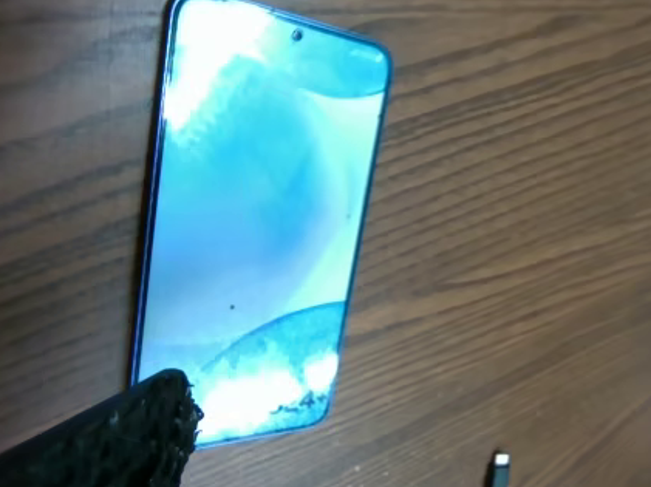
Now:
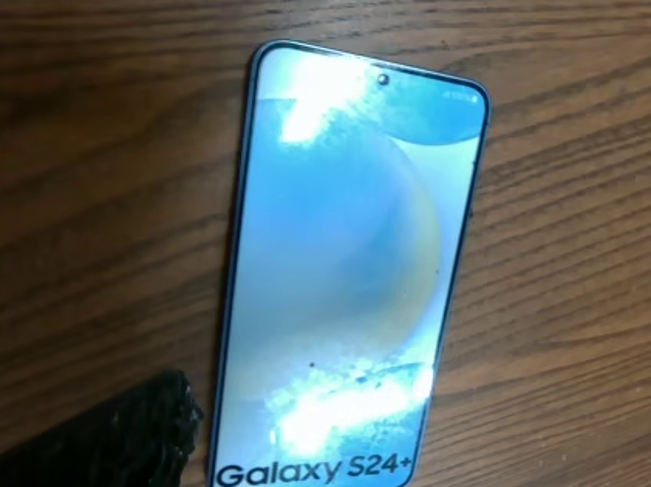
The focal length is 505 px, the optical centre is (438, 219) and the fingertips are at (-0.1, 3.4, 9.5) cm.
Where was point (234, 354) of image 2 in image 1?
[154, 300]
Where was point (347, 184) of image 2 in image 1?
[264, 134]
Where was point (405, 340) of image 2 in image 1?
[319, 282]
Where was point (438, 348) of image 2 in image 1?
[349, 290]
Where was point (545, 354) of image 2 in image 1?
[441, 295]
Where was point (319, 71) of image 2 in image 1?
[236, 23]
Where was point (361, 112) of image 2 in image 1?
[276, 64]
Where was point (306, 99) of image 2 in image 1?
[224, 49]
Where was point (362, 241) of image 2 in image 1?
[279, 189]
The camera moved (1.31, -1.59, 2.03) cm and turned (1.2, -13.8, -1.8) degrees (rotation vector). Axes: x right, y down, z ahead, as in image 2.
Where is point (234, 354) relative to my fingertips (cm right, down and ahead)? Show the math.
In image 1: (154, 300)
Lens distortion: small
With the camera's turn undone = (154, 300) rotated by (-1.2, 13.8, 1.8) degrees = (295, 296)
Disparity in x = 295 - 234 = 61 px
Pixels from centre = 295 - 438 = -143 px
Depth = (focal length * move right - pixels from centre * move ahead) / disparity = (505 * 1.31 - (-143) * 2.03) / 61 = (661.55 - (-290.29)) / 61 = 951.84 / 61 = 15.6 cm
Right of the camera = (x - centre x) * depth / focal length = (234 - 438) * 15.6 / 505 = -6.3 cm
Down from the camera = (y - centre y) * depth / focal length = (354 - 219) * 15.6 / 505 = 4.2 cm
From the fingertips = (right, down, depth) - fingertips = (-6.3, 4.2, 15.6) - (-0.1, 3.4, 9.5) = (-6.2, 0.8, 6.1) cm
Between the fingers? no
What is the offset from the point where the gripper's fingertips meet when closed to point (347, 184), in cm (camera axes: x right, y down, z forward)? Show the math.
In image 1: (264, 134)
Lens distortion: small
With the camera's turn undone = (264, 134) rotated by (-1.2, 13.8, 1.8) degrees = (395, 146)
Disparity in x = 395 - 347 = 48 px
Pixels from centre = 395 - 438 = -43 px
Depth = (focal length * move right - pixels from centre * move ahead) / disparity = (505 * 1.31 - (-43) * 2.03) / 48 = (661.55 - (-87.29)) / 48 = 748.84 / 48 = 15.6 cm
Right of the camera = (x - centre x) * depth / focal length = (347 - 438) * 15.6 / 505 = -2.8 cm
Down from the camera = (y - centre y) * depth / focal length = (184 - 219) * 15.6 / 505 = -1.1 cm
From the fingertips = (right, down, depth) - fingertips = (-2.8, -1.1, 15.6) - (-0.1, 3.4, 9.5) = (-2.7, -4.5, 6.1) cm
Between the fingers? no
